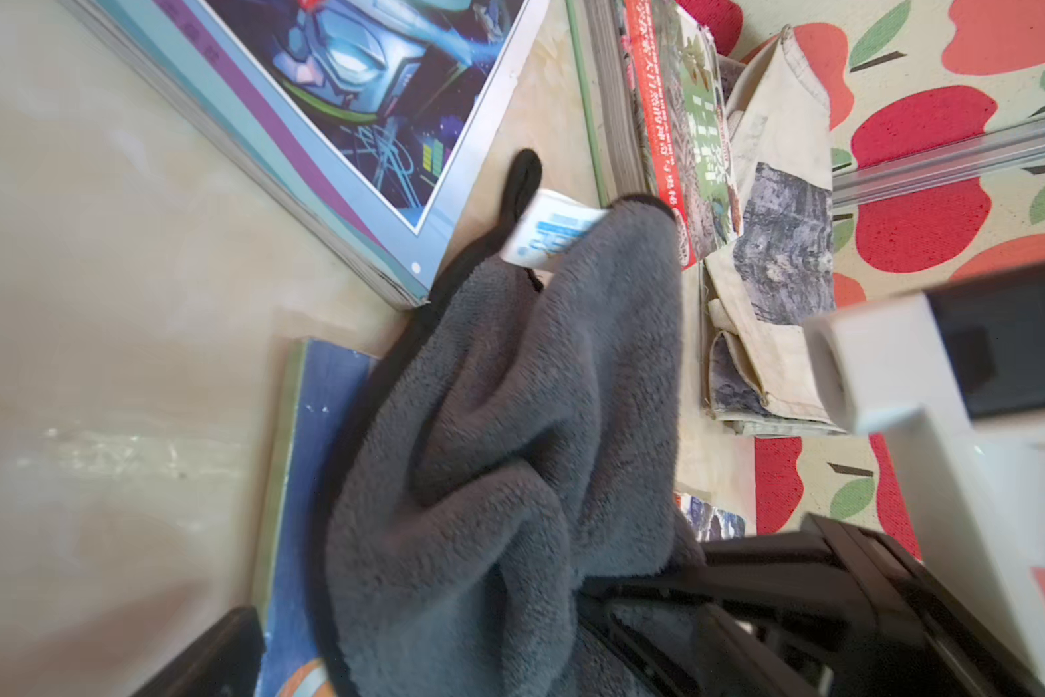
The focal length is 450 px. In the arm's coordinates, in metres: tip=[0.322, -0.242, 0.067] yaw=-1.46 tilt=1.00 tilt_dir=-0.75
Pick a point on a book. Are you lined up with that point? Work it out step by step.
Book: pixel (349, 85)
Where the gripper would land if it went straight down: (395, 595)
Offset right in the image ~ -0.006 m
Offset up in the image ~ 0.136 m
Image right, in the arm's axes = (cos(yaw), sin(yaw)) = (cos(-1.46), sin(-1.46)) = (0.111, -0.994)
Image up, in the arm's axes = (-sin(yaw), cos(yaw)) = (0.994, 0.111)
Move = offset right * image right + offset up * image up = -0.006 * (0.111, -0.994) + 0.136 * (0.994, 0.111) = (0.135, 0.021) m
Target = tip + move = (0.322, -0.242) + (0.135, 0.021) = (0.457, -0.221) m
Length of the move = sqrt(0.135**2 + 0.021**2) = 0.137 m
Lined up (within 0.02 m)? 0.137 >= 0.02, so no
